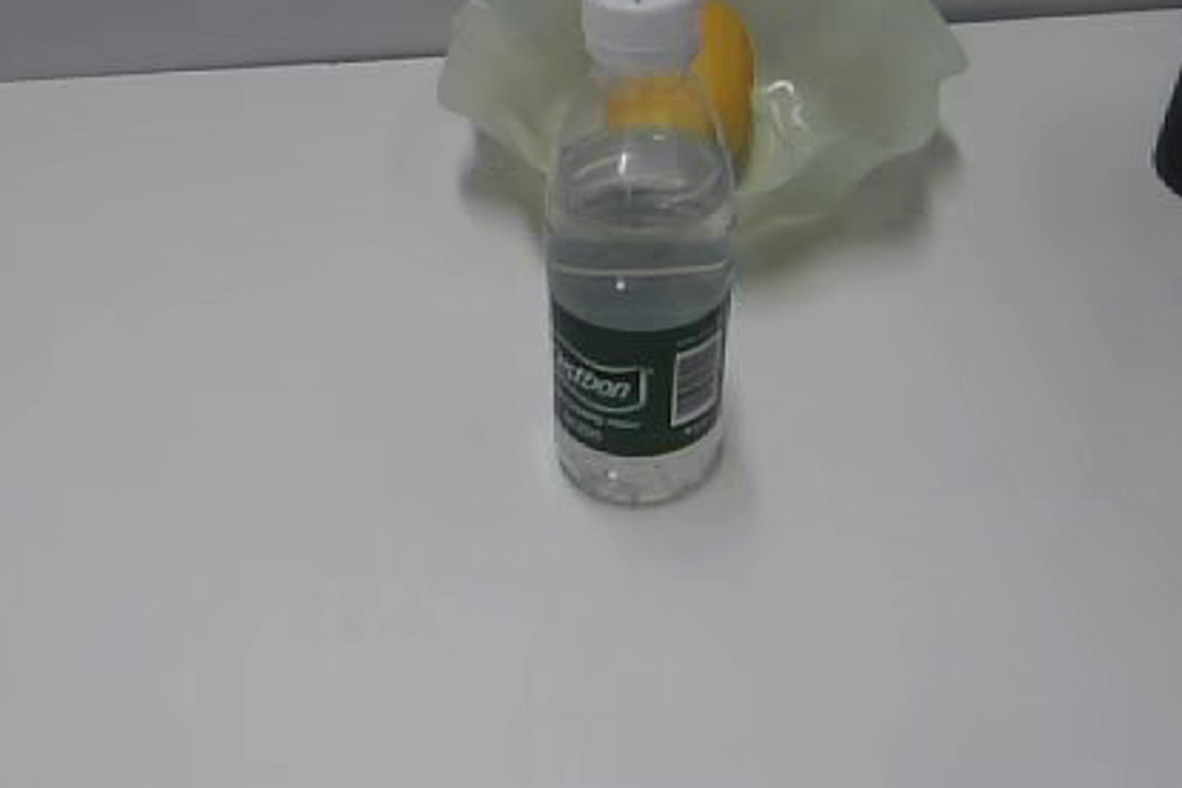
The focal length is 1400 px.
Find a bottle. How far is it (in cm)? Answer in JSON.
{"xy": [638, 284], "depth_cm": 41.7}
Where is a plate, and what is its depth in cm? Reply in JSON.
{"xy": [860, 72], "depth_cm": 62.7}
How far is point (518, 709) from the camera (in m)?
0.423
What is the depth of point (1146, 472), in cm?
48.8
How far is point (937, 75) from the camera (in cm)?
58.4
